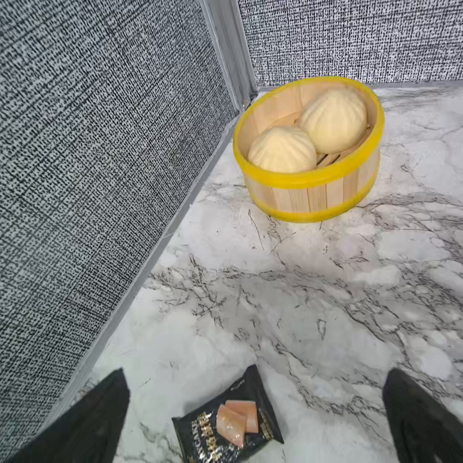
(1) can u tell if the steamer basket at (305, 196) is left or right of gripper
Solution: right
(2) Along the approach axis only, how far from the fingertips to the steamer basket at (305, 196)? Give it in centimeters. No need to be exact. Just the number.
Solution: 18
